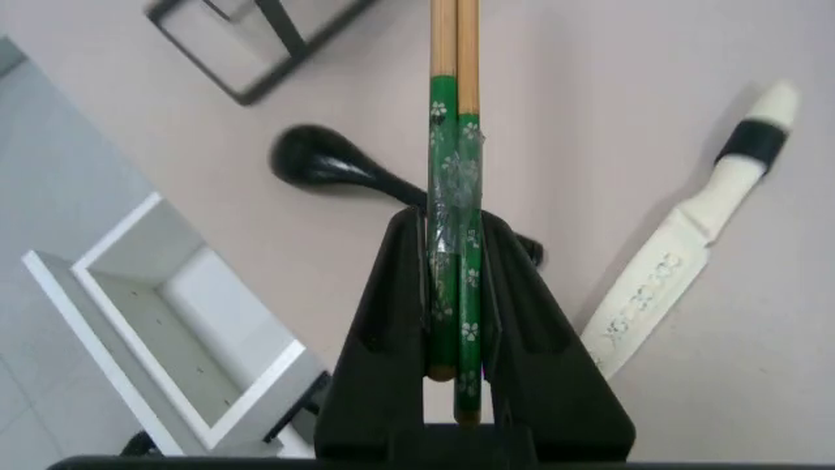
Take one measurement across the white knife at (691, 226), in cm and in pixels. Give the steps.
Actual span ≈ 3.0 cm
Opposite edges: (672, 211), (711, 242)
Span in the image = √((711 − 672)² + (242 − 211)²) = 50 px
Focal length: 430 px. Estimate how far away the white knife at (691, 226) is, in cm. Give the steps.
Depth = focal length × actual span ÷ span in the image = 430 × 3.0 ÷ 50 = 25.8 cm
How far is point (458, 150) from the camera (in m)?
0.130
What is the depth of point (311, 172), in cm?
25.9
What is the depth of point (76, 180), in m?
1.315
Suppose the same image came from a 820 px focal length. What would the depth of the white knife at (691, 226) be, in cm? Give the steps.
Depth = focal length × actual span ÷ span in the image = 820 × 3.0 ÷ 50 = 49.2 cm
